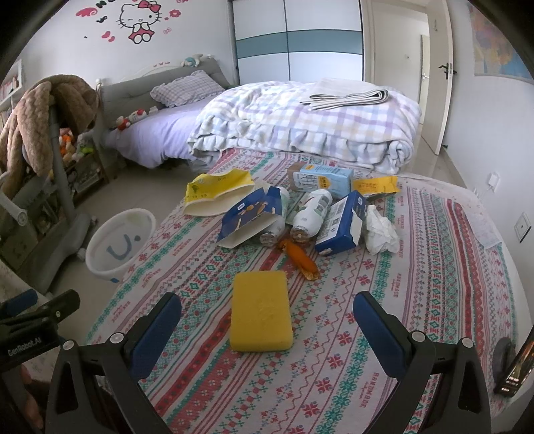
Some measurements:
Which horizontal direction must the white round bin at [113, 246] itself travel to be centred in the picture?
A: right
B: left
A
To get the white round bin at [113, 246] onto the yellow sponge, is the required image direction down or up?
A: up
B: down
B
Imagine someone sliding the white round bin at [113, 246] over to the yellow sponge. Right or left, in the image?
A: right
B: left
A
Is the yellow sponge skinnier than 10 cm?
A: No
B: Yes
B
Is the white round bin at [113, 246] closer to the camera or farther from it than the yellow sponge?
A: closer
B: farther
B
